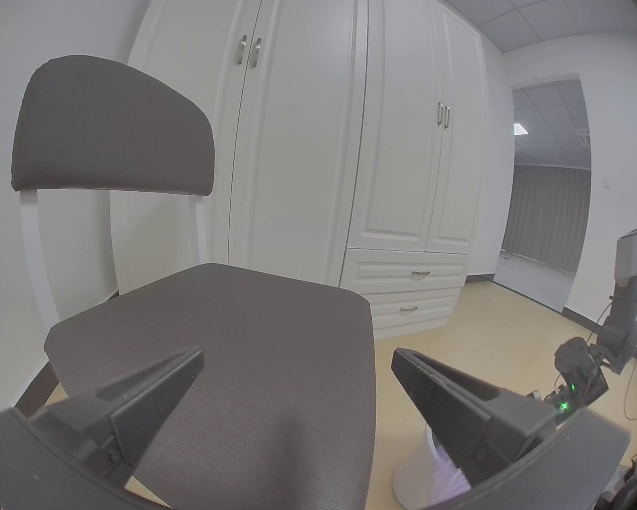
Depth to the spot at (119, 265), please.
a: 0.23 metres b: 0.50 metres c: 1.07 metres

b: 0.50 metres

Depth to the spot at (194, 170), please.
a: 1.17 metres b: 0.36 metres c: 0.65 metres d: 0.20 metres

b: 0.36 metres

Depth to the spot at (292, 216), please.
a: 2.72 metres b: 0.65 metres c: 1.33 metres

b: 0.65 metres

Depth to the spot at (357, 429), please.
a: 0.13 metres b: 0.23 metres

a: 0.13 metres

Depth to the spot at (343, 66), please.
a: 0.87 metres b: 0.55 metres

b: 0.55 metres

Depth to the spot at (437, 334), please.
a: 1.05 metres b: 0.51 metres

a: 1.05 metres

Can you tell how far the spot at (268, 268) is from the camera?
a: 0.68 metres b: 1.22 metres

a: 0.68 metres

